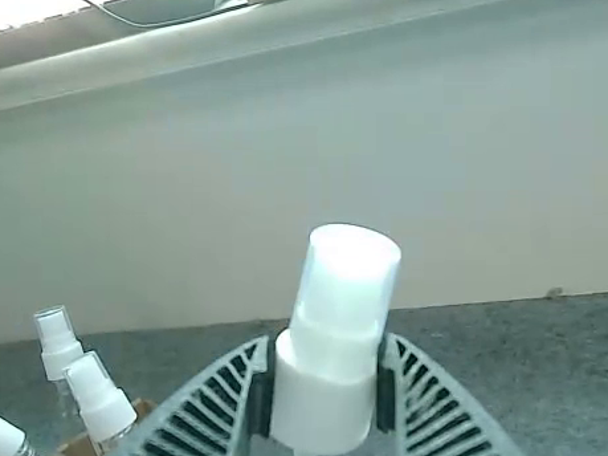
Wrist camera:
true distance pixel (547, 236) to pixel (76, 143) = 15.6 inches
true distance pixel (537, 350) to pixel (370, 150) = 7.6 inches
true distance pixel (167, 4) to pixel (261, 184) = 6.0 inches
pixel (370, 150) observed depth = 17.9 inches
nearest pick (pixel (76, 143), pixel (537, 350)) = pixel (537, 350)
